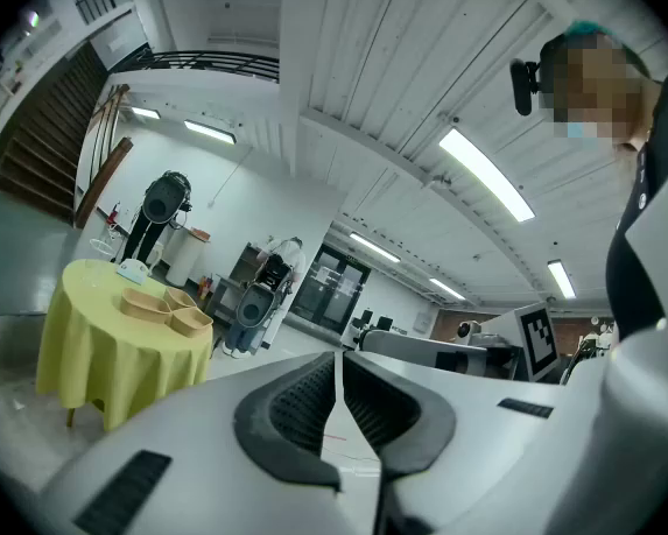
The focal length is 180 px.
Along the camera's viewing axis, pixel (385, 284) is 5.03 metres out.
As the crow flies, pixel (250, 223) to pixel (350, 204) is 1.83 metres.
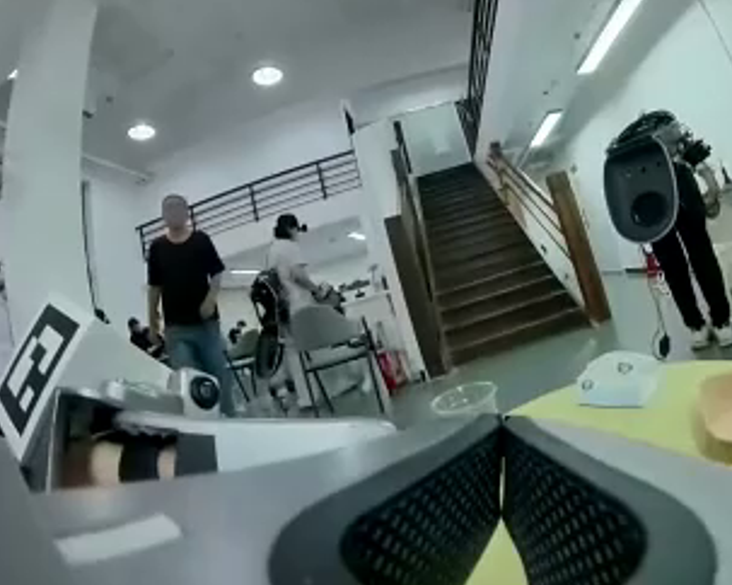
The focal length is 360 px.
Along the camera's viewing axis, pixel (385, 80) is 6.36 metres out.
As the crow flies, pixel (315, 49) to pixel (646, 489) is 7.69 metres.
